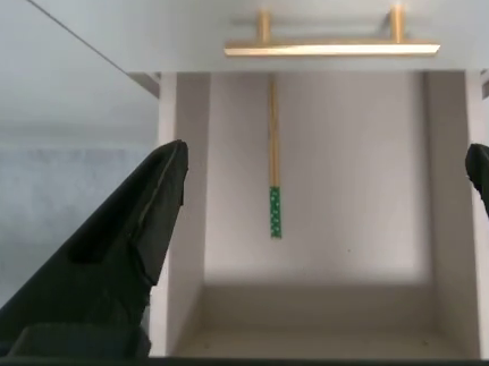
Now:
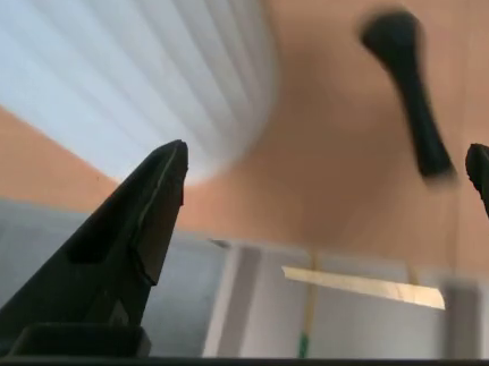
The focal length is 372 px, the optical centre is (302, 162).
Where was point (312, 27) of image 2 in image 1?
out of view
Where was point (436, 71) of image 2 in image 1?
out of view
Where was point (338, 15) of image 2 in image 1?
out of view
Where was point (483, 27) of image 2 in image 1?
out of view
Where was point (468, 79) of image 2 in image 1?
out of view
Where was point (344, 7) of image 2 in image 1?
out of view
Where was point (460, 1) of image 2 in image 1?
out of view
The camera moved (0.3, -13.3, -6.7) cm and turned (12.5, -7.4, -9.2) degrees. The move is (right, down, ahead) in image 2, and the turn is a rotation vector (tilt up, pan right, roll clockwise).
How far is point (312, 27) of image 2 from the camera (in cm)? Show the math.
Match in image 1: out of view, so can't triangulate
Estimated depth ≈ 31.2 cm
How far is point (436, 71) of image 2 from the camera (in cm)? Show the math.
Match in image 1: out of view, so can't triangulate
Estimated depth ≈ 28.0 cm
